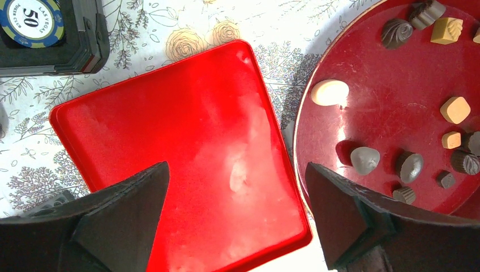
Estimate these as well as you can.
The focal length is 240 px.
> What advance is still needed to bring the fingertips level with the round red plate at 402,80 (centimeters)? A rough figure will do.
14 centimeters
> Which way must you shift to be aligned with the red lid at 185,115: left or right?
left
> teleop check: sideways distance from claw to the round red plate at 402,80 (centimeters)? A rough figure will do.
18 centimeters to the right
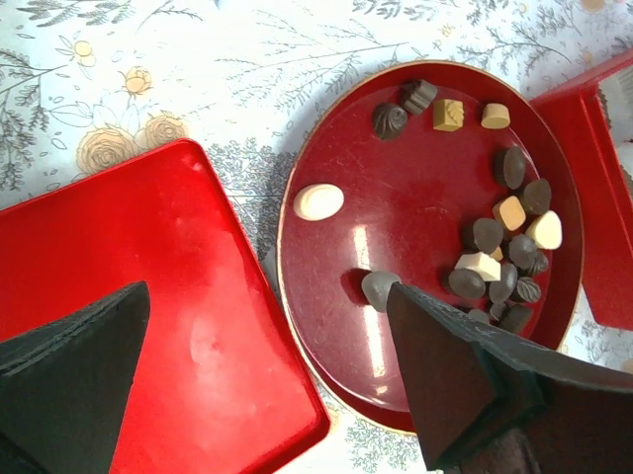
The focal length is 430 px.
> What advance is still needed to bring the fingertips level with the chocolate at 388,116 (centimeters)? A rough figure will do.
21 centimeters
> Which way must you shift to be aligned with the round plate at 413,180: left or right?
right
> teleop check: sideways distance from claw to the red box at 629,303 (centimeters)? A rough figure will do.
33 centimeters to the right
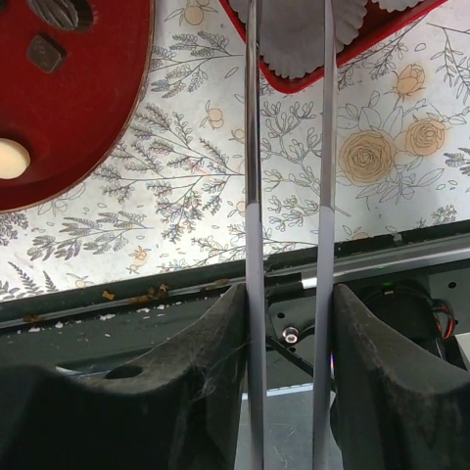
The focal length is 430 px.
> What advance is still needed to bring the fingertips level with the red plate at 61,112 (centimeters)? A rough figure will do.
16 centimeters
> Which way must you shift to be aligned with the red box at 384,22: left or right?
right
> teleop check: sideways distance from claw to the dark chocolate at 44,53 (centimeters)? A rough figure will do.
15 centimeters to the left
